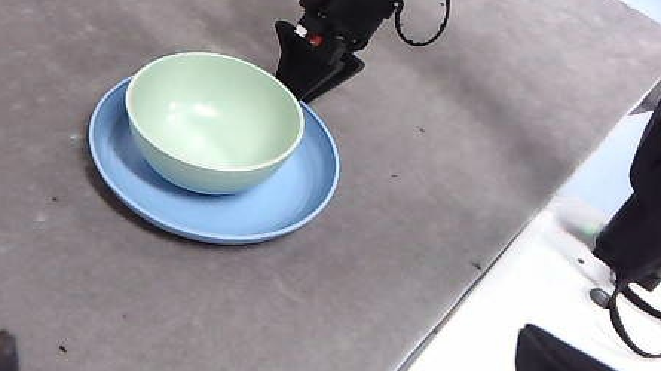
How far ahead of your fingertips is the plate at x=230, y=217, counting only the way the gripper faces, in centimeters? about 36.3 centimeters
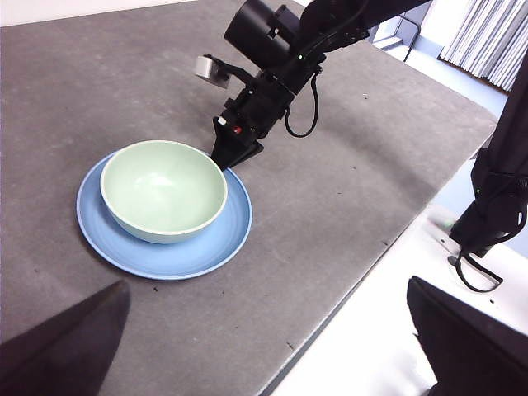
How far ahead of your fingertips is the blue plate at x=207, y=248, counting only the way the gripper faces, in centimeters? about 30.1 centimeters
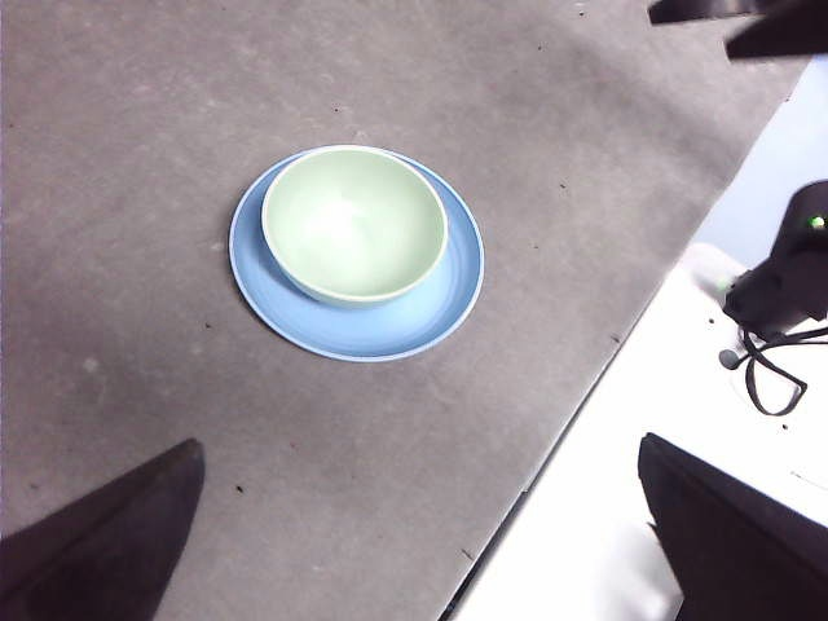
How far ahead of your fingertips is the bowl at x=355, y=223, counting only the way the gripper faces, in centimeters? about 38.0 centimeters
